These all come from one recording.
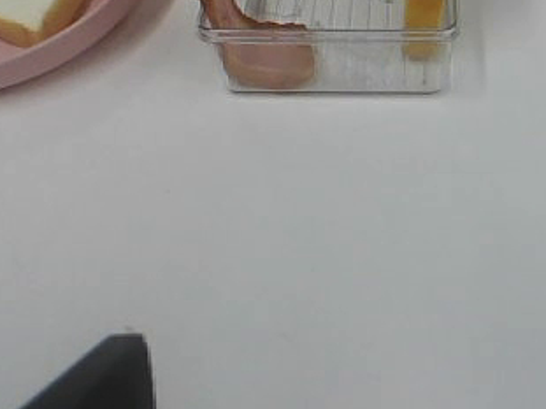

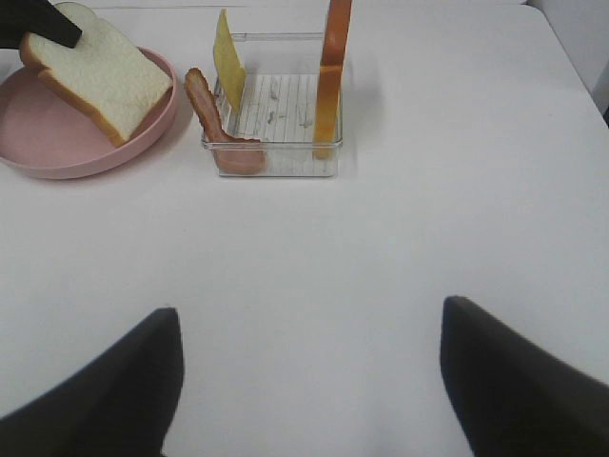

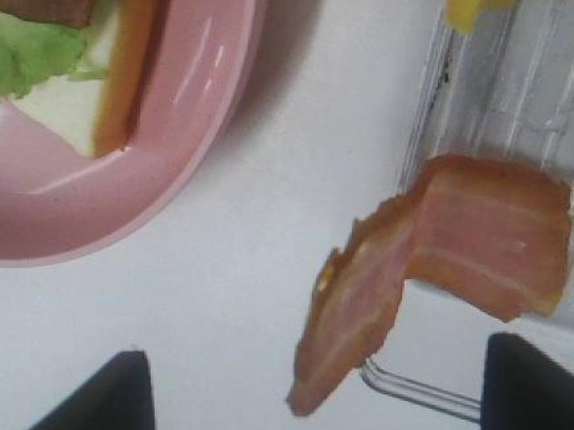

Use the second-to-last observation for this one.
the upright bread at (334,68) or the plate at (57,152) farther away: The plate
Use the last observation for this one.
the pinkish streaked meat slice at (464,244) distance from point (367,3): 7.7 cm
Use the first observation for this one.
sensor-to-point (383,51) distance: 43.9 cm
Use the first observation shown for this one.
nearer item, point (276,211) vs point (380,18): Point (276,211)
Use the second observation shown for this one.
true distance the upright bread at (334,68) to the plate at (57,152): 29.8 cm
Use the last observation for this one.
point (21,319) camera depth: 26.9 cm
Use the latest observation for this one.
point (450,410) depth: 23.0 cm
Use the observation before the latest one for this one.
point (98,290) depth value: 39.4 cm
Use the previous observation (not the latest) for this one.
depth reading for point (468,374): 10.5 cm
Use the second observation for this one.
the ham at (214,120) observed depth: 43.9 cm
